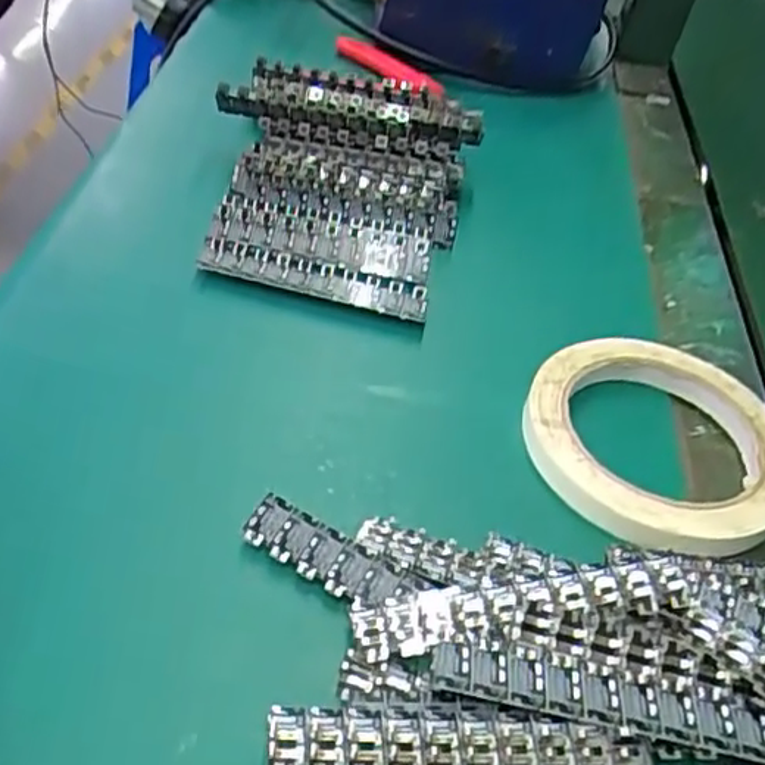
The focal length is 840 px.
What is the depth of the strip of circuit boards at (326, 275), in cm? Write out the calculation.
Opposite edges: (201, 253), (426, 306)
Physical size ≈ 10.9 cm
Size in pixels = sqrt((426 - 201)^2 + (306 - 253)^2) = 231 px
Depth = focal length * physical size / size in pixels = 840 * 10.9 / 231 = 39.6 cm
